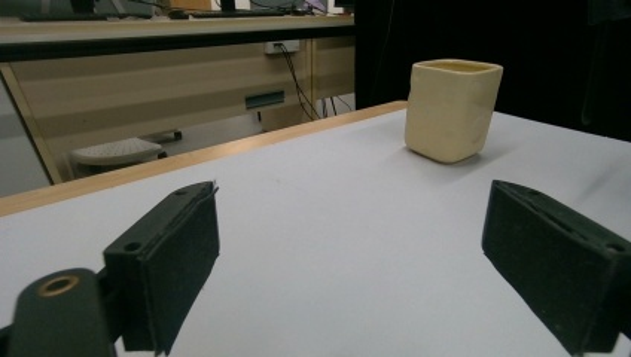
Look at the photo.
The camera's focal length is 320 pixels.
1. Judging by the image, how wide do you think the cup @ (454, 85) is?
The cup @ (454, 85) measures 93 mm across.
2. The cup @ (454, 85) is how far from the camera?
In camera coordinates, the cup @ (454, 85) has a depth of 344 mm.
